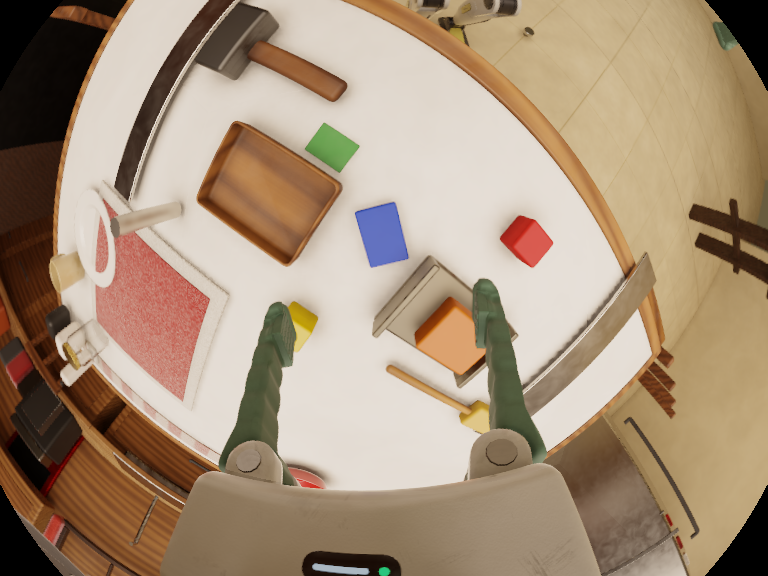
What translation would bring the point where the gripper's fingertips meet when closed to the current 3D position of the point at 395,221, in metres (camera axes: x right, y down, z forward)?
(0.017, -0.101, 0.150)

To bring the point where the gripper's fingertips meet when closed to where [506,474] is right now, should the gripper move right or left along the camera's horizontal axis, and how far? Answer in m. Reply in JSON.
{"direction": "right", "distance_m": 0.031}

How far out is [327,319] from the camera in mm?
398

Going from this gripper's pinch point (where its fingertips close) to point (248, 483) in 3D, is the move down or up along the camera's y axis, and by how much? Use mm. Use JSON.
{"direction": "down", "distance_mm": 34}

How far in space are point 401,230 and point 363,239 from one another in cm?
5.1

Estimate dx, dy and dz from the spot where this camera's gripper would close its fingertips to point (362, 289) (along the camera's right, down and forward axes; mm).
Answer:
(-29, -13, 201)

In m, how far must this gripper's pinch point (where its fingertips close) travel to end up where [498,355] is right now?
0.09

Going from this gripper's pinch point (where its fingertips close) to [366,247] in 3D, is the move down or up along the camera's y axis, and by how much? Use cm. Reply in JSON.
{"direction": "up", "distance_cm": 6.9}

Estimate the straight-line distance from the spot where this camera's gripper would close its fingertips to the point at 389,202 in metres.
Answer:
0.19

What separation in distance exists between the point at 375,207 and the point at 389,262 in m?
0.08

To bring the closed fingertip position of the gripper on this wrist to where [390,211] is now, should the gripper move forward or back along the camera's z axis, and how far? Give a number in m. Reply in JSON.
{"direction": "forward", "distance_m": 0.145}

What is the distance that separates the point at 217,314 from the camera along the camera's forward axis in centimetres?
38.9

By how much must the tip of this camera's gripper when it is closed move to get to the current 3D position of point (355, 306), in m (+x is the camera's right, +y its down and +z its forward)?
(-0.040, 0.012, 0.212)

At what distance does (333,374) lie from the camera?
0.44m

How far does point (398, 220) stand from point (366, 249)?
0.06m

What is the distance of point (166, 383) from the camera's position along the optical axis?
0.47m

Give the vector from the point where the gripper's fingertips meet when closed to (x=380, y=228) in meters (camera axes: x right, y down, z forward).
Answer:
(-0.002, -0.092, 0.154)

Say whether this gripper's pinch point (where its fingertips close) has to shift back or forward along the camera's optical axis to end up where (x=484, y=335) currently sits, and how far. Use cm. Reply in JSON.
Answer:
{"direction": "back", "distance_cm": 3.9}

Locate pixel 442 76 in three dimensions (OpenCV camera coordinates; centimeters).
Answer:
(7.7, -27.8, 25.6)

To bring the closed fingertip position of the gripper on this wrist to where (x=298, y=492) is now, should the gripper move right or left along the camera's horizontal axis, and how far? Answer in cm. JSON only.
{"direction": "left", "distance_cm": 1.8}
